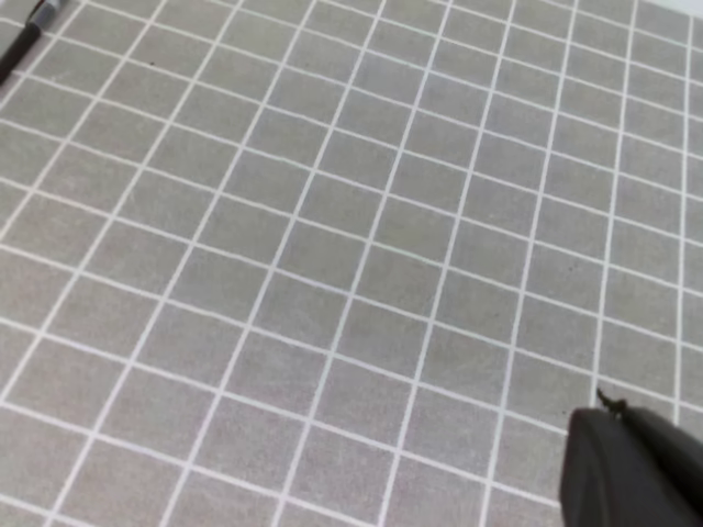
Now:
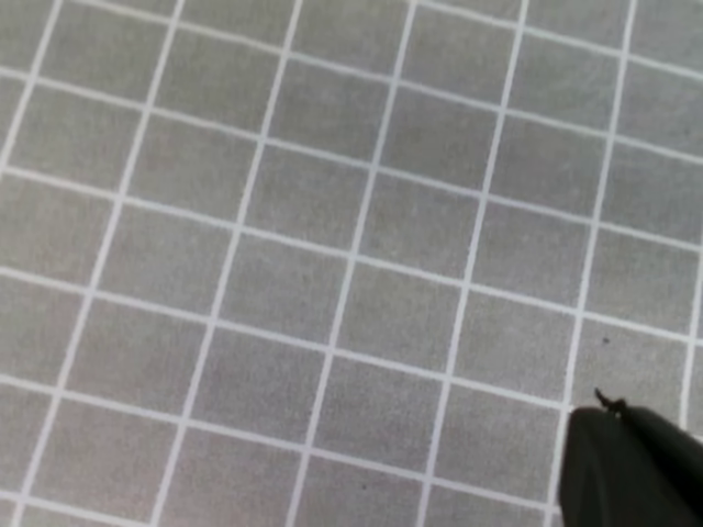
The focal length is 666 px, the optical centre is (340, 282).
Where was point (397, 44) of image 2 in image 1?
[336, 323]
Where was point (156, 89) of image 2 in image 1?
[140, 345]
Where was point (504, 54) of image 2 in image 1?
[420, 337]
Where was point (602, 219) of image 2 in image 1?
[497, 478]
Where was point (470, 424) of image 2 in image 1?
out of view
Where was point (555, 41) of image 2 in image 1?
[460, 330]
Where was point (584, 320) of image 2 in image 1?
out of view
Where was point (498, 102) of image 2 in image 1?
[413, 374]
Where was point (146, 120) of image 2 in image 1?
[128, 369]
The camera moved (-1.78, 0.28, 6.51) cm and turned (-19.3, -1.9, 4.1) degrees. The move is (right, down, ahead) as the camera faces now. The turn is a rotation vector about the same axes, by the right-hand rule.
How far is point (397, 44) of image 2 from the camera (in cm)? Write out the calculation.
Same point in image 1: (336, 323)
Lens distortion: small
With the camera's turn undone = (336, 323) rotated by (19.3, 1.9, -4.1) degrees = (353, 93)
Disparity in y = 93 − 44 = 49 px
Pixels from centre = 93 − 282 = -189 px
Depth = (focal length × move down − pixels from centre × move ahead) / disparity = (666 × 0.28 − (-189) × 6.51) / 49 = (186.48 − (-1230.39)) / 49 = 1416.87 / 49 = 28.9 cm
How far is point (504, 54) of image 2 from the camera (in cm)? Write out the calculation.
Same point in image 1: (420, 337)
Lens distortion: small
With the camera's turn undone = (420, 337) rotated by (19.3, 1.9, -4.1) degrees = (441, 102)
Disparity in x = 441 − 504 = -63 px
Pixels from centre = 441 − 340 = 101 px
Depth = (focal length × move right − pixels from centre × move ahead) / disparity = (666 × (-1.78) − 101 × 6.51) / (-63) = (-1185.48 − 657.51) / (-63) = -1842.99 / (-63) = 29.3 cm
